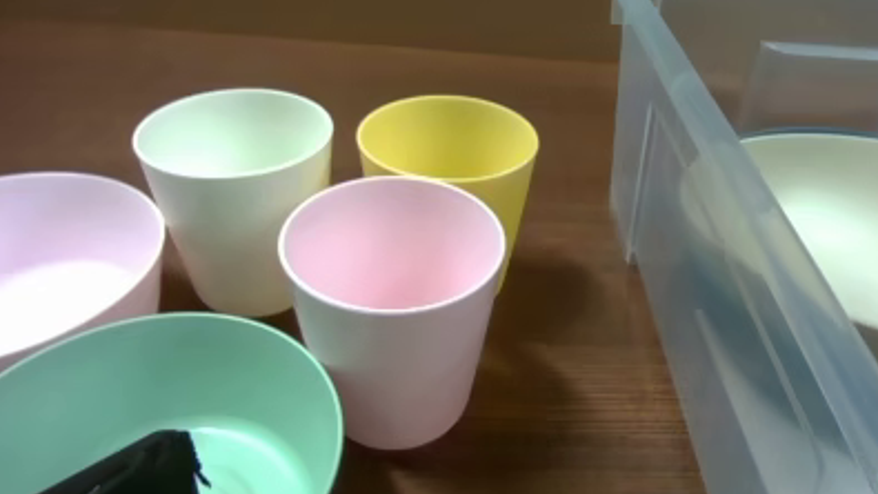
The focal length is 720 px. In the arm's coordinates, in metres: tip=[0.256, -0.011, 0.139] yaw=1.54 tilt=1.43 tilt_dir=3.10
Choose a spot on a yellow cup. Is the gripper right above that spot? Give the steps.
Yellow cup: at (445, 136)
Where the gripper would land: below the image
Offset right in the image: about -0.040 m
Offset up in the image: about 0.242 m
Image right, in the arm's axes = (cos(yaw), sin(yaw)) = (cos(1.54), sin(1.54)) = (0.031, 1.000)
Image up, in the arm's axes = (-sin(yaw), cos(yaw)) = (-1.000, 0.031)
Move = offset right * image right + offset up * image up = -0.040 * (0.031, 1.000) + 0.242 * (-1.000, 0.031) = (-0.243, -0.032) m
New position = tip + move = (0.256, -0.011) + (-0.243, -0.032) = (0.013, -0.043) m
Length of the move = sqrt((-0.243)^2 + (-0.032)^2) = 0.245 m
Lined up (within 0.02 m)? 0.245 >= 0.02, so no
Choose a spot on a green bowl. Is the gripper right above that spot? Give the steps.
Green bowl: at (203, 374)
Where the gripper would land: below the image
Offset right in the image: about -0.113 m
Offset up in the image: about 0.124 m
Image right, in the arm's axes = (cos(yaw), sin(yaw)) = (cos(1.54), sin(1.54)) = (0.031, 1.000)
Image up, in the arm's axes = (-sin(yaw), cos(yaw)) = (-1.000, 0.031)
Move = offset right * image right + offset up * image up = -0.113 * (0.031, 1.000) + 0.124 * (-1.000, 0.031) = (-0.128, -0.109) m
New position = tip + move = (0.256, -0.011) + (-0.128, -0.109) = (0.128, -0.120) m
Length of the move = sqrt((-0.128)^2 + (-0.109)^2) = 0.168 m
Lined up (within 0.02 m)? 0.168 >= 0.02, so no
